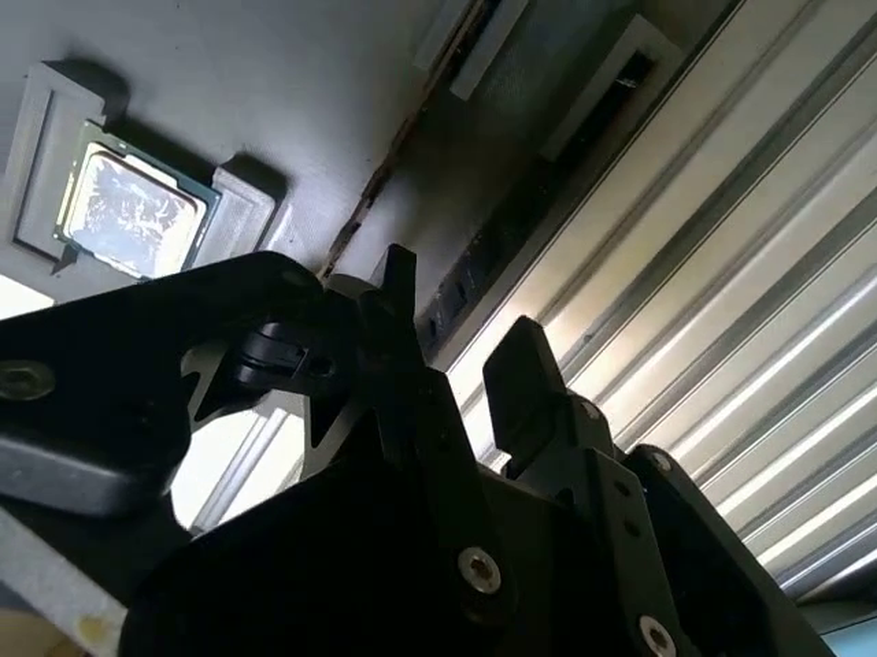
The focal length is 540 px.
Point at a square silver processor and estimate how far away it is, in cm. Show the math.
Pixel: (129, 218)
Opposite edges: (75, 189), (193, 243)
Size in pixels = sqrt((193 - 75)**2 + (243 - 189)**2) = 130 px
True size ~ 3.3 cm
Distance from the camera = focal length * true size / size in pixels = 540 * 3.3 / 130 = 13.7 cm
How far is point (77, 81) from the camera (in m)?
0.134
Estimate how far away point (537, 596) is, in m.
0.069
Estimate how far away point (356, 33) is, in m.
0.135
